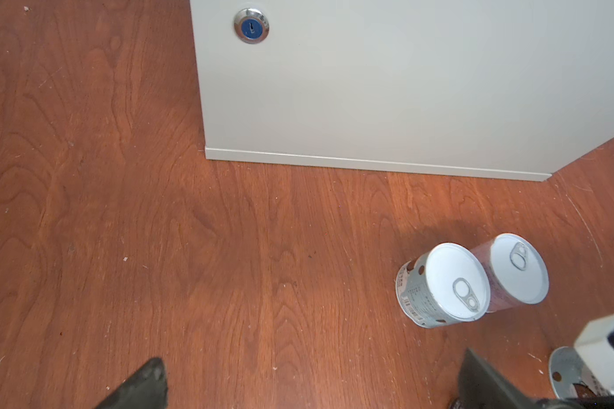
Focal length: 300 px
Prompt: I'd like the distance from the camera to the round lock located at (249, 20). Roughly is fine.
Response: Around 22 centimetres.

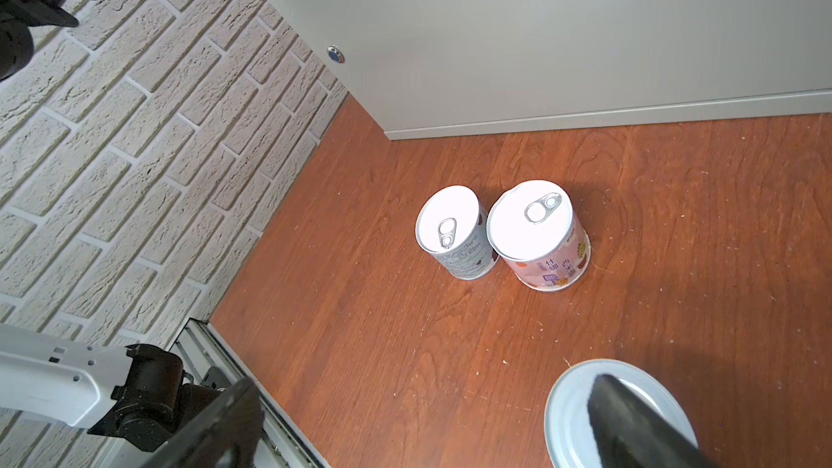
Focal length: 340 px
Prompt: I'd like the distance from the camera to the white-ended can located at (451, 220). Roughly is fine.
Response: Around 34 centimetres.

